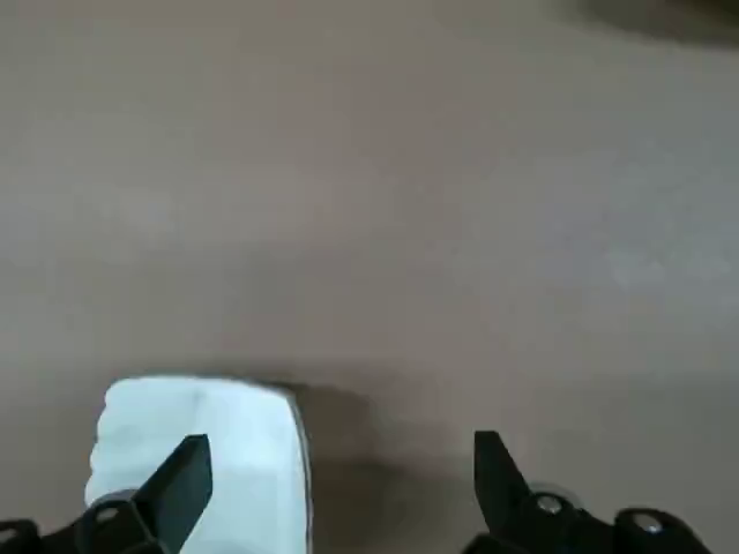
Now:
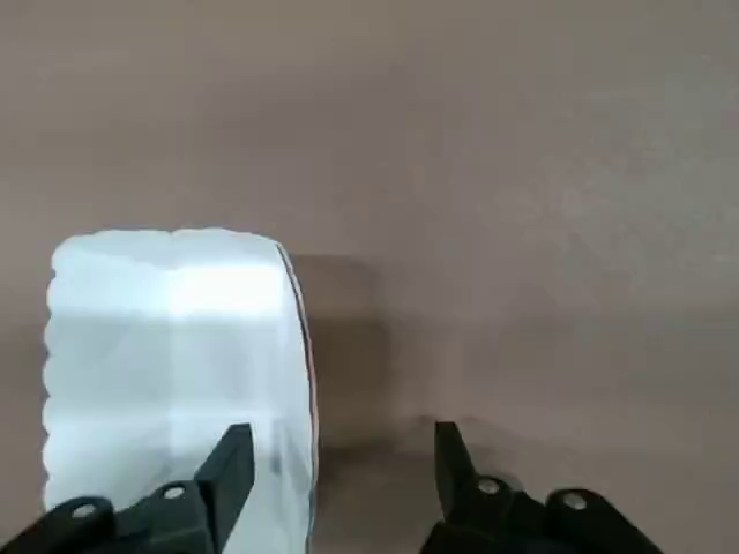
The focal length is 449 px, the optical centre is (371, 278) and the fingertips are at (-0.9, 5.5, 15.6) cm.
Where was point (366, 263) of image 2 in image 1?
[369, 395]
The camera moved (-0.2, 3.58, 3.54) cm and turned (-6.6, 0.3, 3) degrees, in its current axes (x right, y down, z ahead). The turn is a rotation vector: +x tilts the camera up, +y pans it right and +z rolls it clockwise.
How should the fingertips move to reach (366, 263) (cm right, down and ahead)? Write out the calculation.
Same point in image 1: (369, 395)
Lens distortion: small
Without the rotation = (369, 395) rotated by (6.6, -0.3, -3) degrees = (371, 341)
Disparity in y = 341 - 263 = 78 px
Pixels from centre = 341 - 278 = 63 px
Depth = (focal length * move down - pixels from centre * move ahead) / disparity = (449 * 3.58 - 63 * 3.54) / 78 = (1607.42 - 223.02) / 78 = 1384.4 / 78 = 17.7 cm
Right of the camera = (x - centre x) * depth / focal length = (366 - 371) * 17.7 / 449 = -0.2 cm
Down from the camera = (y - centre y) * depth / focal length = (263 - 278) * 17.7 / 449 = -0.6 cm
From the fingertips = (right, down, depth) - fingertips = (-0.2, -0.6, 17.7) - (-0.9, 5.5, 15.6) = (0.7, -6.1, 2.1) cm
Is that point where the fingertips would close? no
